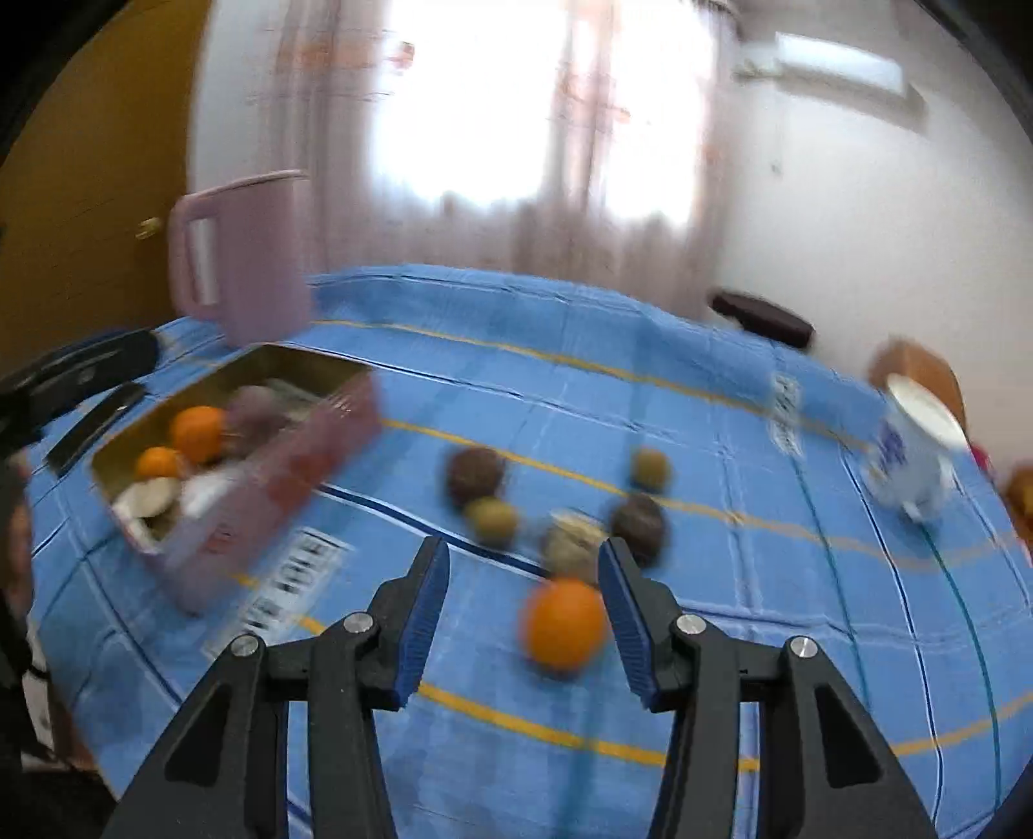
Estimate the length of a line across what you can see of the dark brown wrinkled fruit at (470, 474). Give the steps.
Real size ≈ 3.6 cm
Edge pixels: (445, 486), (503, 460)
Apparent size = sqrt((503 - 445)^2 + (486 - 460)^2) = 64 px
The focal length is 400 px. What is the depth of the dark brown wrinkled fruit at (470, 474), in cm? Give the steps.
Distance from the camera = focal length * real size / apparent size = 400 * 3.6 / 64 = 22.5 cm
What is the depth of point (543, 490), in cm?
24.2
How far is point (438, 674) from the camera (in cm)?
14.3
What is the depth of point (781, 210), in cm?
164.4
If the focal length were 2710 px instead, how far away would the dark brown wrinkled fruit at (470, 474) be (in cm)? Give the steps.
Distance from the camera = focal length * real size / apparent size = 2710 * 3.6 / 64 = 152.4 cm
